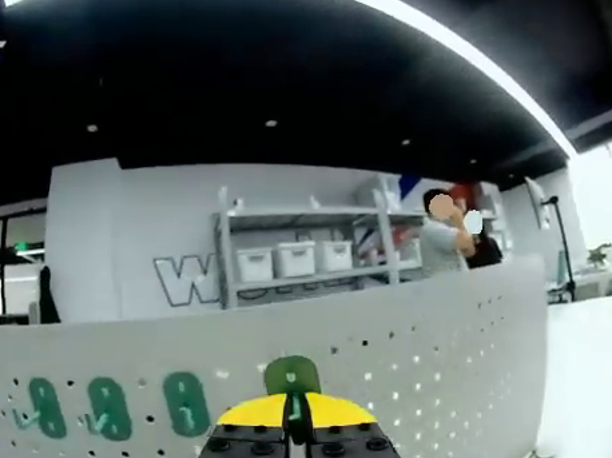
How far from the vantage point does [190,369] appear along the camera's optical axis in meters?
0.145

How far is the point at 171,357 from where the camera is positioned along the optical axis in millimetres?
143

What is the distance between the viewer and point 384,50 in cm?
192.5

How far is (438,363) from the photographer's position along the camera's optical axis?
0.215m

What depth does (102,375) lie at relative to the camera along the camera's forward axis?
0.121 metres

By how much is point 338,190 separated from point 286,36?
195.9 centimetres

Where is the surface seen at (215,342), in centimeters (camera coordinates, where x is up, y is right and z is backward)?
(-6.8, -5.4, -15.5)

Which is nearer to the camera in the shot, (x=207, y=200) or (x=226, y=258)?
(x=226, y=258)

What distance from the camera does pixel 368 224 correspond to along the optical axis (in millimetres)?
3207

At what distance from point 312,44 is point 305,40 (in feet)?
0.212

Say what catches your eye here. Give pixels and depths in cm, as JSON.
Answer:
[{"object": "pegboard mounting plate", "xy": [420, 349], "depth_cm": 21.0}, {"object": "green hook assembly", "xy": [293, 382], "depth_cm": 10.6}]

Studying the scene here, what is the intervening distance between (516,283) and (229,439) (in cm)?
38.5

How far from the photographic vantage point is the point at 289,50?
1.808 meters

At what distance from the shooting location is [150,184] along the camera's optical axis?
8.234ft

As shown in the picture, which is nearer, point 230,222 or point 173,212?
point 230,222

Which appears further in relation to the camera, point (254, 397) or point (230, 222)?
point (230, 222)

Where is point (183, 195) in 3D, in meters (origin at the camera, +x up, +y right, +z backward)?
(0.353, -1.199, -2.620)

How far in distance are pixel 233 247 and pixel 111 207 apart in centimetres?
126.2
